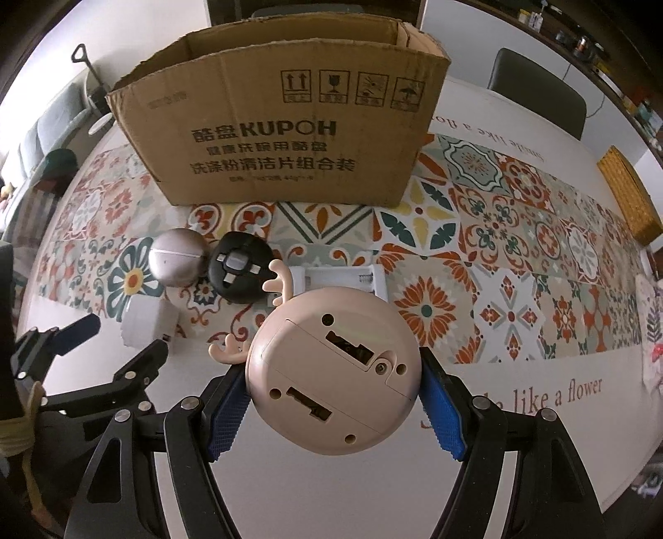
farther from camera: the spot at pixel column 252, row 456 or the round beige deer-antlered gadget at column 332, row 369? Answer: The spot at pixel column 252, row 456.
Which lies at a shorter distance from the camera: the open cardboard box at column 286, row 136 or the spot at pixel column 119, row 288? Answer: The open cardboard box at column 286, row 136.
Is the spot at pixel column 503, row 345 at less than 8.2 cm from the camera? (yes/no) Answer: No.
